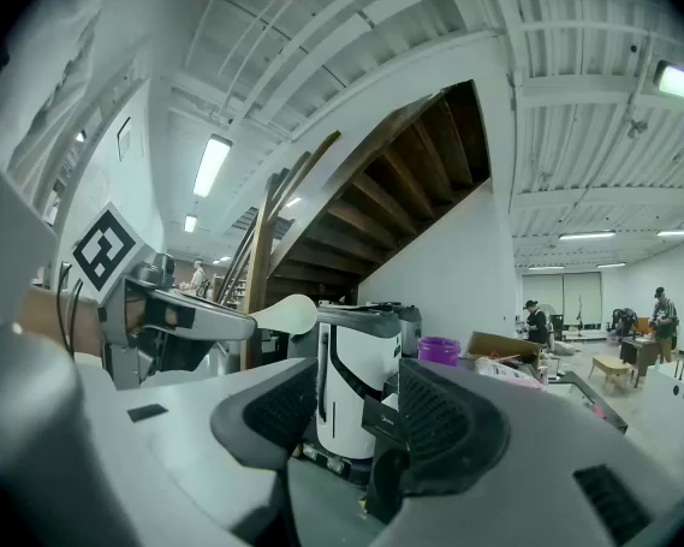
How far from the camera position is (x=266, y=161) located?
5.813 feet

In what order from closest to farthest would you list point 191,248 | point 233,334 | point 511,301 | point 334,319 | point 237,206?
point 233,334, point 334,319, point 511,301, point 237,206, point 191,248

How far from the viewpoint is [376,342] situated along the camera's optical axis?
0.899 m

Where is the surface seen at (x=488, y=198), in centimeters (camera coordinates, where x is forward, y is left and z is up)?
(155.4, -159.6, 82.1)

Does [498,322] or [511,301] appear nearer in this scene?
[498,322]

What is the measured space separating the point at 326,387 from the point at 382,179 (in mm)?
1534

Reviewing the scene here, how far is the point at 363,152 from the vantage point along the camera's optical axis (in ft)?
3.461

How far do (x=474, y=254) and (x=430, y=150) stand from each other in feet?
3.728

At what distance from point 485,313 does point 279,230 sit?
253.8 cm

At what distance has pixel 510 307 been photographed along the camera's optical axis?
153.4 cm

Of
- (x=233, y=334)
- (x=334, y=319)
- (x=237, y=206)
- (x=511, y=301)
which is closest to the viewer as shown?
(x=233, y=334)

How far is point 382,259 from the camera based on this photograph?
2.261 m

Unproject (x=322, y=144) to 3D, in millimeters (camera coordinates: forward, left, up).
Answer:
(1260, 163, 1018)

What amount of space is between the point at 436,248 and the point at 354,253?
0.950 metres

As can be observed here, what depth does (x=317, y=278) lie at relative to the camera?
83.13 inches

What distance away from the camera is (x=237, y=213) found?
290.9 centimetres

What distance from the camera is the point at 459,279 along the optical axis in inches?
66.97

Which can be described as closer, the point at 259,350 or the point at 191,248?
the point at 259,350

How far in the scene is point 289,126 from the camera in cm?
139.8

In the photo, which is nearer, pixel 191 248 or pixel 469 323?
pixel 469 323

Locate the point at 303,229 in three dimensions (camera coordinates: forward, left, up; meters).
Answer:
(1.381, 0.301, 0.346)

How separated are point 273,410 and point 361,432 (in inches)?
42.31

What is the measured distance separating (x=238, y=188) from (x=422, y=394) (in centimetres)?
311.0
